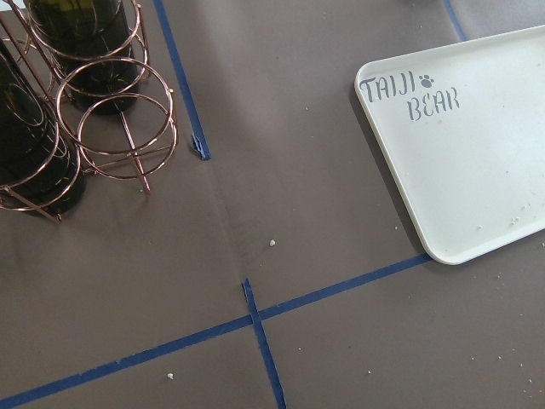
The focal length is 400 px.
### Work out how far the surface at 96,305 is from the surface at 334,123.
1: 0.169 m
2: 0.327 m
2: 0.327 m

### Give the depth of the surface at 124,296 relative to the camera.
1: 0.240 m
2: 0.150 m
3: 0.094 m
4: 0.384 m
4: 0.384 m

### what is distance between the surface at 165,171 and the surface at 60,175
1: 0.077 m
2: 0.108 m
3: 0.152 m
2: 0.108 m

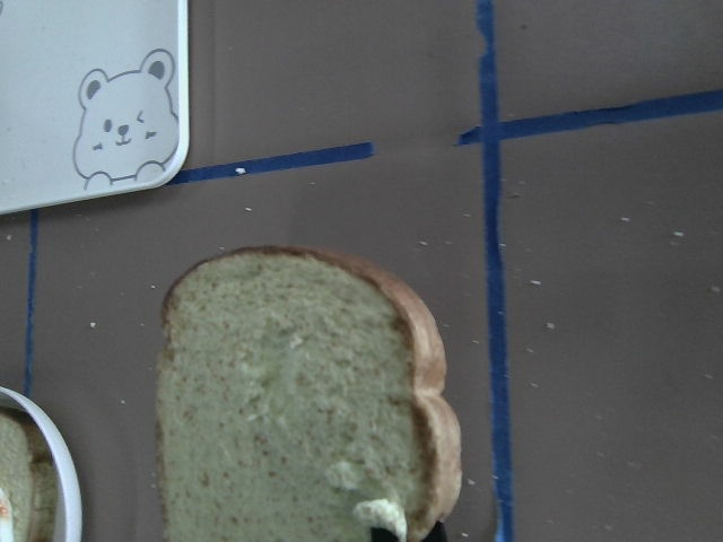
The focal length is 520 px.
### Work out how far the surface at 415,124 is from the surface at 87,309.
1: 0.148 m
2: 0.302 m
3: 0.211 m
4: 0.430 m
2: 0.302 m

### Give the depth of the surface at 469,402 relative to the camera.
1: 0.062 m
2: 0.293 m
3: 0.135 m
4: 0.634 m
2: 0.293 m

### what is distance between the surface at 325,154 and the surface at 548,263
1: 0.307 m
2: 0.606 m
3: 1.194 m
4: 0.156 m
4: 0.156 m

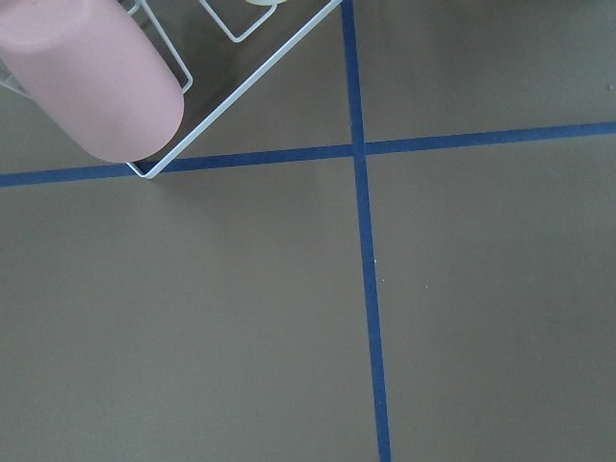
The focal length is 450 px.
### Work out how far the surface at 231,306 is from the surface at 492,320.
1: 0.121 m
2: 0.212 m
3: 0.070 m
2: 0.212 m

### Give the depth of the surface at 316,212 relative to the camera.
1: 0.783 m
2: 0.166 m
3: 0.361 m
3: 0.361 m

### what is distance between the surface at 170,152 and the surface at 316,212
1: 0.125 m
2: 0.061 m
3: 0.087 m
1: 0.125 m

